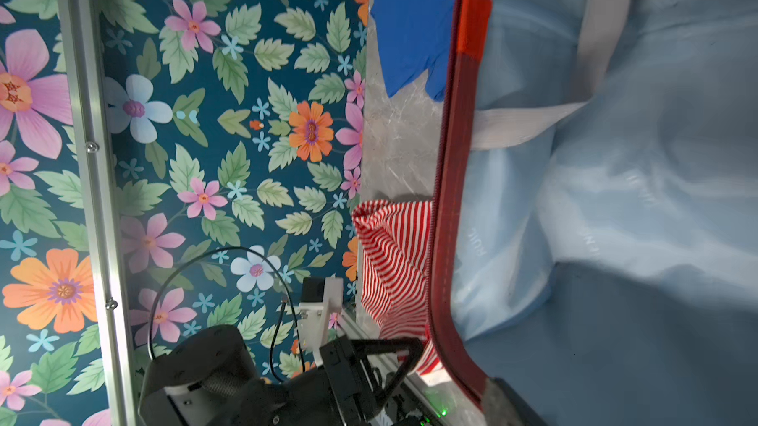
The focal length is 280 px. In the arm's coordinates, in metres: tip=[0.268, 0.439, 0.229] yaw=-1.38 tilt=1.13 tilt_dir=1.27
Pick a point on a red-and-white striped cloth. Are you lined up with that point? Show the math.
Red-and-white striped cloth: pixel (392, 253)
Going straight down, the gripper lands at: (623, 309)
Gap right in the picture ≈ -0.285 m
Gap up in the picture ≈ 0.010 m
Picture right, in the arm's axes = (cos(yaw), sin(yaw)) = (cos(-1.38), sin(-1.38)) = (0.190, -0.982)
Picture up, in the arm's axes = (-sin(yaw), cos(yaw)) = (0.982, 0.190)
Move = gap right × picture right + gap up × picture up = -0.285 × (0.190, -0.982) + 0.010 × (0.982, 0.190) = (-0.044, 0.282) m
New position = tip + move = (0.268, 0.439) + (-0.044, 0.282) = (0.224, 0.721) m
Length of the move = √((-0.044)² + 0.282²) = 0.285 m
Lined up (within 0.02 m)? 0.285 ≥ 0.02, so no
